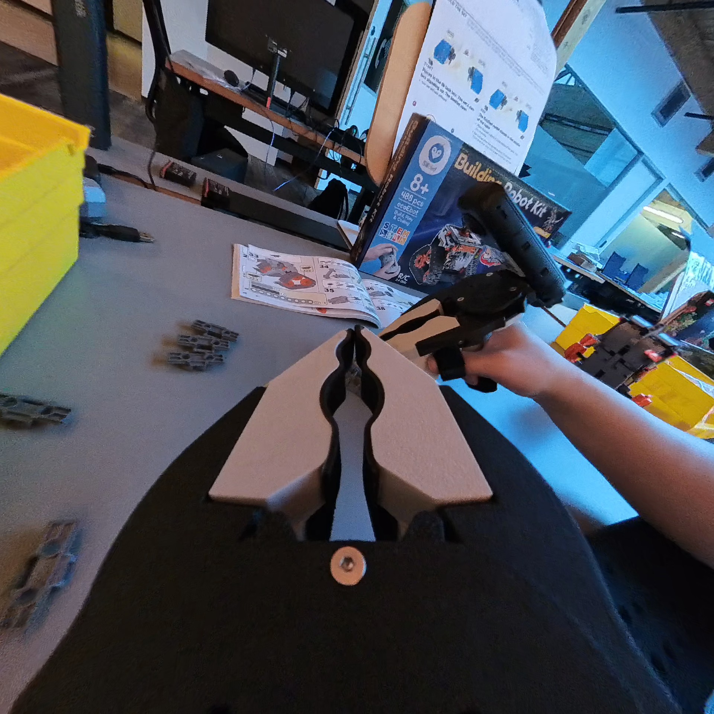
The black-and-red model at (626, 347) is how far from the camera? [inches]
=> about 16.4 inches
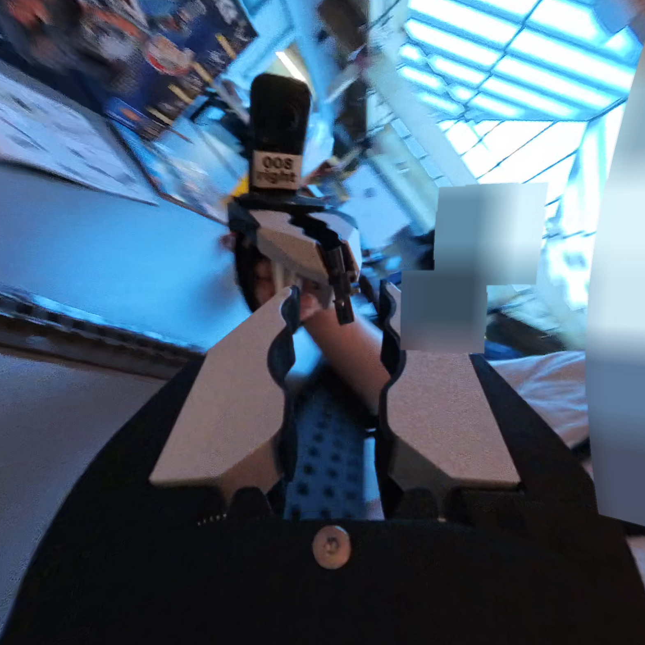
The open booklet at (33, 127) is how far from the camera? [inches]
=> about 11.3 inches
